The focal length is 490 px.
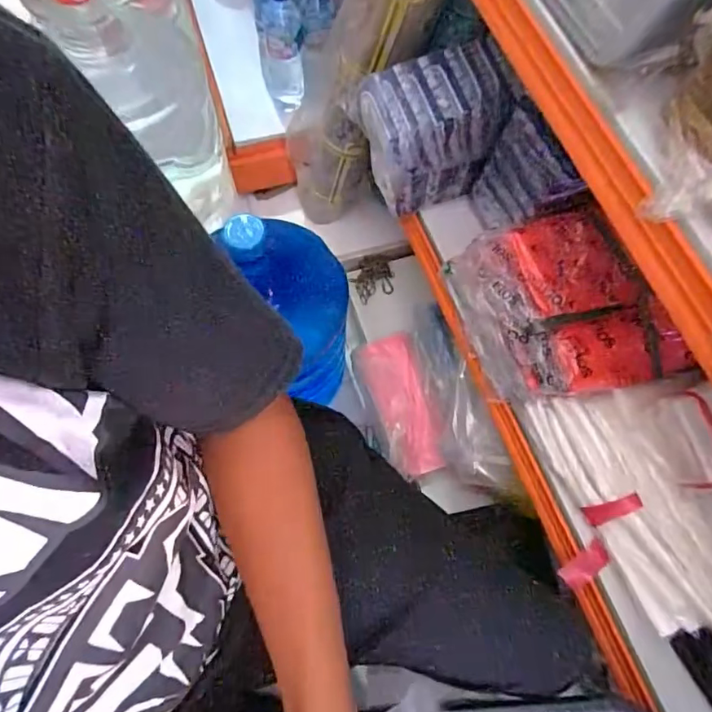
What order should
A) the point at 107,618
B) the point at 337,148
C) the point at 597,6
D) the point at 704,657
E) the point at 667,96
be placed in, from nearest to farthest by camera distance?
1. the point at 107,618
2. the point at 667,96
3. the point at 597,6
4. the point at 704,657
5. the point at 337,148

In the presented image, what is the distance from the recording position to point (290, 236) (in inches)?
29.40

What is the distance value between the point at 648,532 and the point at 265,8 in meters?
0.955

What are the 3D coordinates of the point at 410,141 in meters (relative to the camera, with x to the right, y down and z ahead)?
(0.067, -0.264, 0.605)

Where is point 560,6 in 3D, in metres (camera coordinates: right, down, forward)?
(0.172, -0.293, 0.413)

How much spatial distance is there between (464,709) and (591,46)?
57.1cm

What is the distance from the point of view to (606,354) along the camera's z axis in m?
0.529

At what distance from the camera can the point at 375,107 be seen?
0.629 meters

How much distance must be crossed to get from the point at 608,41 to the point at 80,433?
0.451 meters

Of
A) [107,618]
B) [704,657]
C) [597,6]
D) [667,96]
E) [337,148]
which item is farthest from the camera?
[337,148]

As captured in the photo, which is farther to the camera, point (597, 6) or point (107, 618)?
point (597, 6)

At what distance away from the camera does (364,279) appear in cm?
99.4

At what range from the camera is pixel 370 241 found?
40.80 inches

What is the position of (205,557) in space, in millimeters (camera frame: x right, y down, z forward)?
(-95, 127, 310)

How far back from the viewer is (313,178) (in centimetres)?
91.6

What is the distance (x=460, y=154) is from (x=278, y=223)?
0.941ft

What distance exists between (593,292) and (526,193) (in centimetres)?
16.8

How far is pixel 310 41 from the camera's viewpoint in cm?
87.0

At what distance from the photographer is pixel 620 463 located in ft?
1.749

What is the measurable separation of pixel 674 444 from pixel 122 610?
513mm

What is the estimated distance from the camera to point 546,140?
23.13 inches

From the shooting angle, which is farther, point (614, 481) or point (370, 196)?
point (370, 196)

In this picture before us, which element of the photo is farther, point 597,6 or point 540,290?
point 540,290
